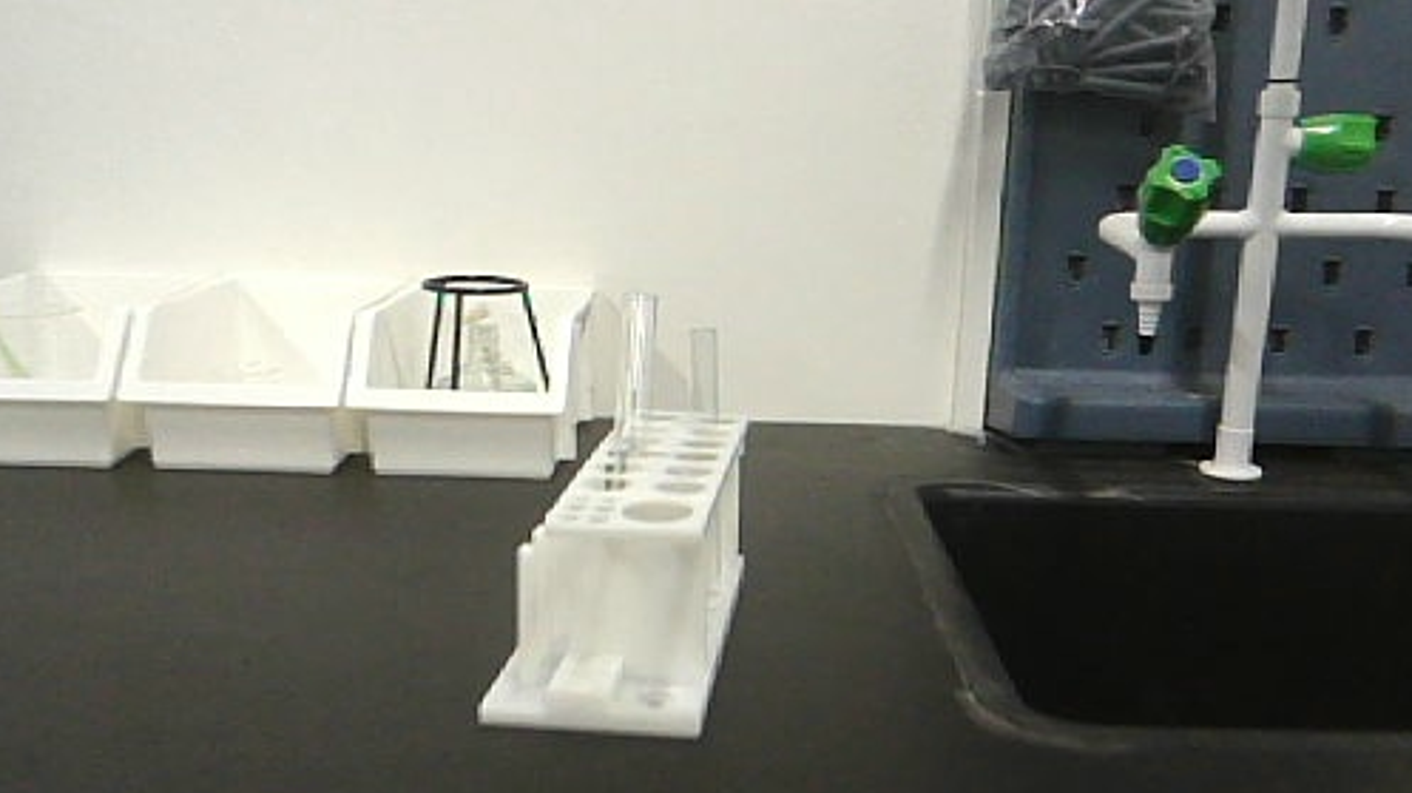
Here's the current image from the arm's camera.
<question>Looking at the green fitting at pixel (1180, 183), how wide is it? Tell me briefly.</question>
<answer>0.039 metres, roughly.</answer>
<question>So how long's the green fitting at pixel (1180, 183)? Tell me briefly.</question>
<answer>0.056 metres, roughly.</answer>
